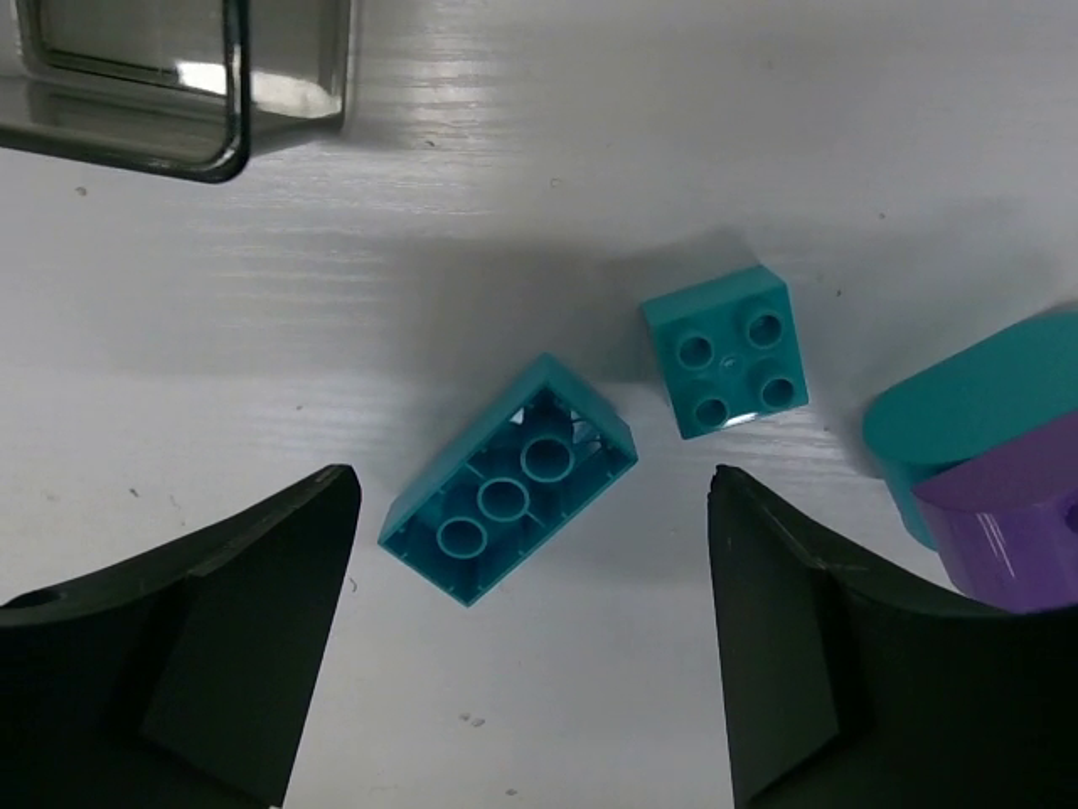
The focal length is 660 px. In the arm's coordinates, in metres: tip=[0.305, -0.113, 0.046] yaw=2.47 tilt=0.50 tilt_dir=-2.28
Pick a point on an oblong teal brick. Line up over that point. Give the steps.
Oblong teal brick: pixel (502, 506)
Going straight down, the gripper lands at: (513, 464)
Error right in the picture ~ -0.002 m
Error up in the picture ~ -0.013 m
Picture right, in the arm's axes = (cos(yaw), sin(yaw)) = (cos(2.47), sin(2.47)) = (-0.783, 0.622)
Picture up, in the arm's axes = (-sin(yaw), cos(yaw)) = (-0.622, -0.783)
Move = error right * picture right + error up * picture up = -0.002 * (-0.783, 0.622) + (-0.013) * (-0.622, -0.783) = (0.010, 0.009) m
New position = tip + move = (0.305, -0.113) + (0.010, 0.009) = (0.315, -0.104) m
Length of the move = sqrt(0.010**2 + 0.009**2) = 0.013 m
Already lined up (within 0.02 m)? 0.013 < 0.02, so yes
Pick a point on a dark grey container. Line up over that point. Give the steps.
Dark grey container: pixel (186, 76)
Going straight down, the gripper lands at: (513, 464)
Error right in the picture ~ -0.071 m
Error up in the picture ~ 0.085 m
Picture right, in the arm's axes = (cos(yaw), sin(yaw)) = (cos(2.47), sin(2.47)) = (-0.783, 0.622)
Picture up, in the arm's axes = (-sin(yaw), cos(yaw)) = (-0.622, -0.783)
Move = error right * picture right + error up * picture up = -0.071 * (-0.783, 0.622) + 0.085 * (-0.622, -0.783) = (0.003, -0.111) m
New position = tip + move = (0.305, -0.113) + (0.003, -0.111) = (0.308, -0.224) m
Length of the move = sqrt(0.003**2 + (-0.111)**2) = 0.111 m
Already lined up (within 0.02 m)? 0.111 >= 0.02, so no
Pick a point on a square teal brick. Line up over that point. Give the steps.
Square teal brick: pixel (725, 351)
Going straight down, the gripper lands at: (513, 464)
Error right in the picture ~ 0.049 m
Error up in the picture ~ 0.026 m
Picture right, in the arm's axes = (cos(yaw), sin(yaw)) = (cos(2.47), sin(2.47)) = (-0.783, 0.622)
Picture up, in the arm's axes = (-sin(yaw), cos(yaw)) = (-0.622, -0.783)
Move = error right * picture right + error up * picture up = 0.049 * (-0.783, 0.622) + 0.026 * (-0.622, -0.783) = (-0.055, 0.010) m
New position = tip + move = (0.305, -0.113) + (-0.055, 0.010) = (0.250, -0.103) m
Length of the move = sqrt((-0.055)**2 + 0.010**2) = 0.056 m
Already lined up (within 0.02 m)? 0.056 >= 0.02, so no
